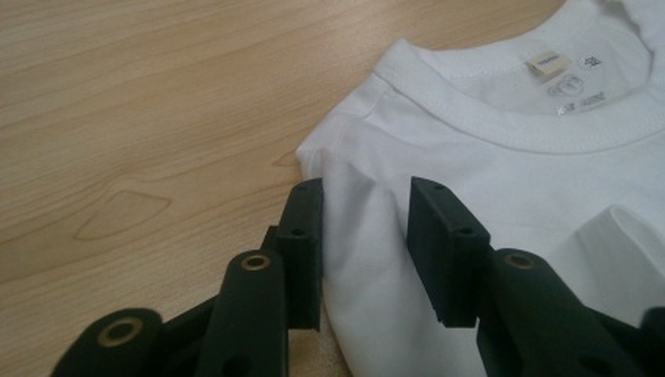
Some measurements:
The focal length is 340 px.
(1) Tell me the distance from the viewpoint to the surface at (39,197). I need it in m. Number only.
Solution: 0.117
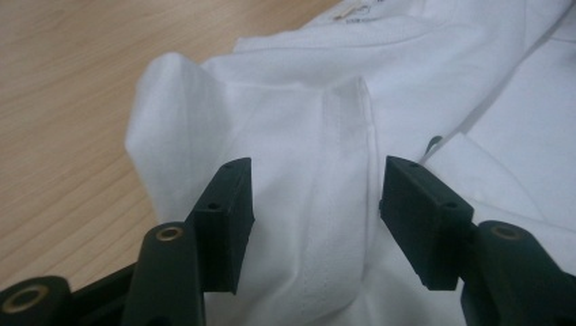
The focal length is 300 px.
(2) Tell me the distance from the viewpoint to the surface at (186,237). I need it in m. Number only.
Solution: 0.064
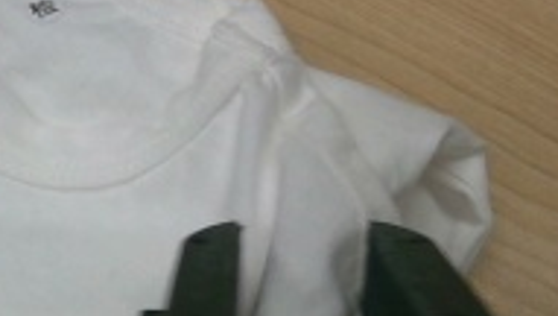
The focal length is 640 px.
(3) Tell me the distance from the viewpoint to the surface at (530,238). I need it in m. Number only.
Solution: 0.144
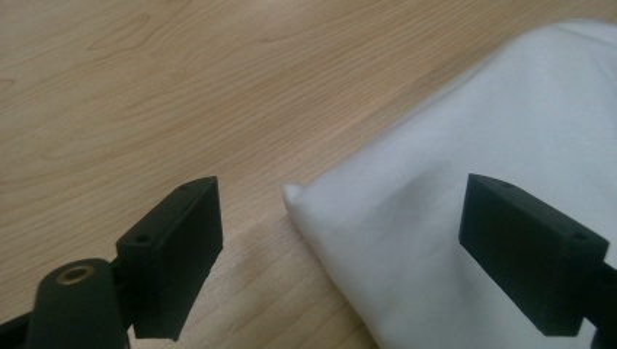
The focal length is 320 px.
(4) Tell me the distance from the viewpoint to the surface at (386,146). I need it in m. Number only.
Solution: 0.115
